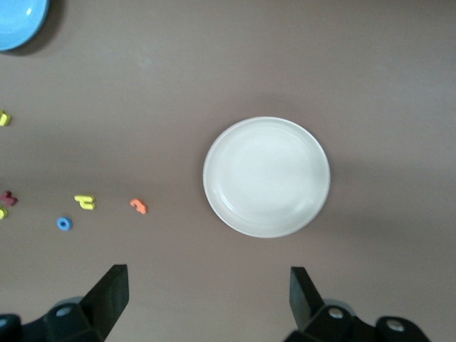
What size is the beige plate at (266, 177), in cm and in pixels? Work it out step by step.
True size ≈ 20.2 cm
Edge pixels: (202, 177), (330, 177)
Size in the image = 330 − 202 = 128 px
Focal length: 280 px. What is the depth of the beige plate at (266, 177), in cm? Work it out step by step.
Depth = focal length × true size / size in the image = 280 × 20.2 / 128 = 44.2 cm
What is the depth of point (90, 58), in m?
0.449
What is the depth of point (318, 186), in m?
0.445
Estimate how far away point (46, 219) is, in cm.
53.0
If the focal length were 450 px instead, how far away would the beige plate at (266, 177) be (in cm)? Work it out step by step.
Depth = focal length × true size / size in the image = 450 × 20.2 / 128 = 71.0 cm
